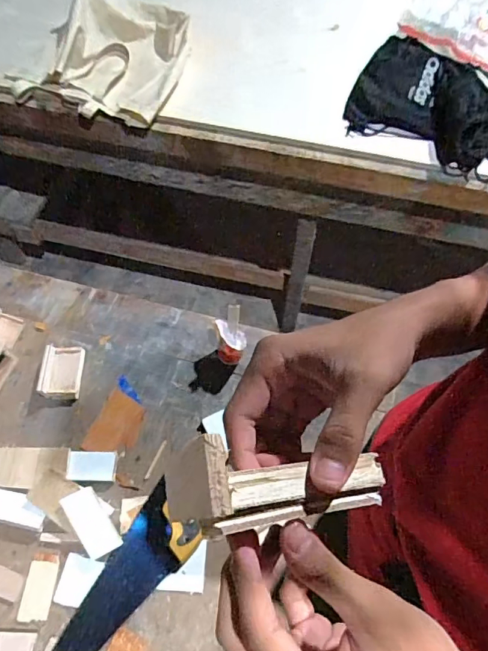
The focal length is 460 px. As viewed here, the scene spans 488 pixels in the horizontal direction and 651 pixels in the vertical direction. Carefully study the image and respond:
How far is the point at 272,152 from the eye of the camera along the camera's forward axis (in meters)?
1.064

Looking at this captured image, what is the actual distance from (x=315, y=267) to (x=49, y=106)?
0.867 metres

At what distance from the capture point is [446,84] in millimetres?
1099

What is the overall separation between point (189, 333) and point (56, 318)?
24.1cm

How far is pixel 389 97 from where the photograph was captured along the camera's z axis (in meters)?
1.080

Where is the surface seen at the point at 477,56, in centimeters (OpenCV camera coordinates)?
(52.0, -58.9, 113.6)

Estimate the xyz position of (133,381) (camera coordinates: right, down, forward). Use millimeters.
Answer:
(-183, 95, 756)

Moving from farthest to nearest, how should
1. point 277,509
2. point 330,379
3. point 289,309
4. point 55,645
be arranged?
point 289,309, point 55,645, point 330,379, point 277,509

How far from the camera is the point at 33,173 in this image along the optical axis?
1533 millimetres

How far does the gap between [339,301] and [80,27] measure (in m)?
0.972

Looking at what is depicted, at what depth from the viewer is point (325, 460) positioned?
0.737ft

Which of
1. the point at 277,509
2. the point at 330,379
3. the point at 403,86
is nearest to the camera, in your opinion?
the point at 277,509

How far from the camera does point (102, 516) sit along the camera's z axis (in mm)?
630

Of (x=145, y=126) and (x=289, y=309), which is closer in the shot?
(x=145, y=126)

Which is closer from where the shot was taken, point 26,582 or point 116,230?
point 26,582

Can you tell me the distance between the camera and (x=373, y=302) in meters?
1.502

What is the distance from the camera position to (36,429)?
72.1cm

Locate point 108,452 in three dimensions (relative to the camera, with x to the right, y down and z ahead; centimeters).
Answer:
(-20.8, 19.7, 69.0)

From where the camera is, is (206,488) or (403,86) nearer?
(206,488)

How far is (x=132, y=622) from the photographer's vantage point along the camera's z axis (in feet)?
1.906

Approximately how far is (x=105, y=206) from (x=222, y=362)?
1055 millimetres

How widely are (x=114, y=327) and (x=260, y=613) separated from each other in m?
0.652

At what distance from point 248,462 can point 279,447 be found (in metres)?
0.050
